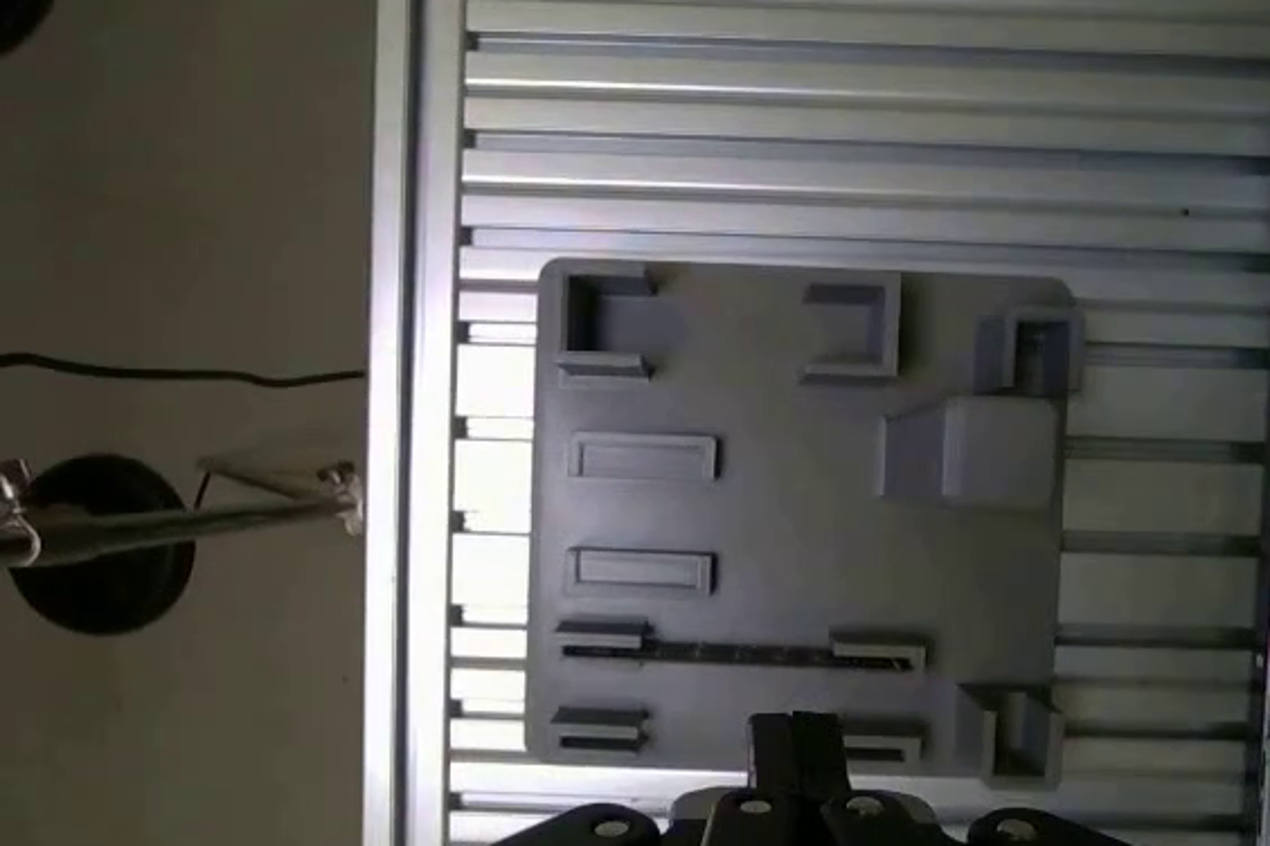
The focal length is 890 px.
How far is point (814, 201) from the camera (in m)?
0.364
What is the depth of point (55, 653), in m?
1.146
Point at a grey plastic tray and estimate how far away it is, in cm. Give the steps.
Position in the image: (793, 518)
Edge pixels: (535, 507), (1059, 534)
Size in pixels = √((1059 − 535)² + (534 − 507)²) = 525 px
Real size ≈ 21.4 cm
Depth = focal length × real size ÷ size in pixels = 890 × 21.4 ÷ 525 = 36.3 cm
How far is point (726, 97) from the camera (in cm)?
36.3
